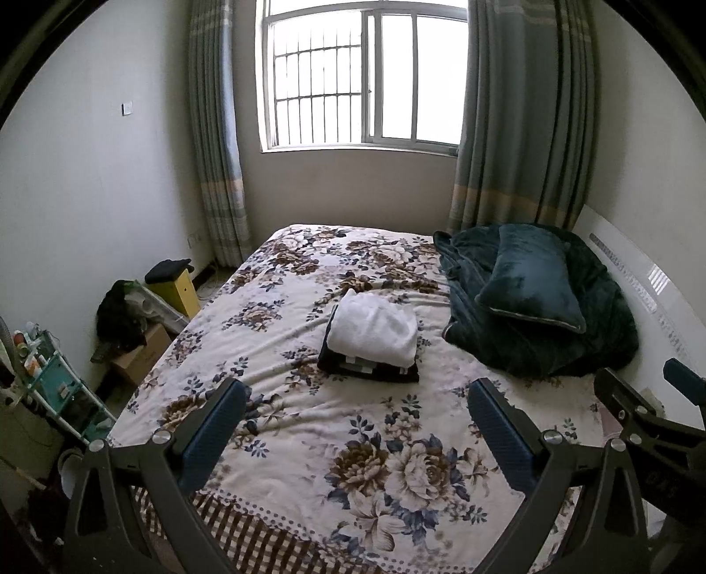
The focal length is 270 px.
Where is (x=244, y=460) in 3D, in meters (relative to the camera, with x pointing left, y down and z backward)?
(0.295, 0.429, -0.559)

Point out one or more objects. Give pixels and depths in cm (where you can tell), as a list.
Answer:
- folded white garment (373, 329): 78.8 cm
- barred window (366, 75)
- dark folded garment (366, 370): 79.1 cm

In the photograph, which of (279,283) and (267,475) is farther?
(279,283)

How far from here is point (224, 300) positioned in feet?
3.610

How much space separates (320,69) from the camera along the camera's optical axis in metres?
1.374

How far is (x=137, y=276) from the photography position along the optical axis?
53.87 inches

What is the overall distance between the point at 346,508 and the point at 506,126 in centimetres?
189.8

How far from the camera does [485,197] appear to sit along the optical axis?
1.426 m

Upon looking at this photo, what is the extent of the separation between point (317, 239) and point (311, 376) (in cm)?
92.1

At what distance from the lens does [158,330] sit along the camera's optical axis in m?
1.231

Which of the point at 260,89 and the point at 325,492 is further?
the point at 260,89

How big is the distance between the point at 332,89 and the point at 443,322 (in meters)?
1.724

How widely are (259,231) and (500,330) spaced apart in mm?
1949

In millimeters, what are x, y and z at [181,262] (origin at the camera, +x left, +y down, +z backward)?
(1137, -229, -1440)

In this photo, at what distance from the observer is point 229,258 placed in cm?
204.3

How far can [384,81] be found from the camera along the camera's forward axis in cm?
132.9

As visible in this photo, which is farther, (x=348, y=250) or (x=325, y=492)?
(x=348, y=250)

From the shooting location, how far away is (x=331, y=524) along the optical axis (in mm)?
447
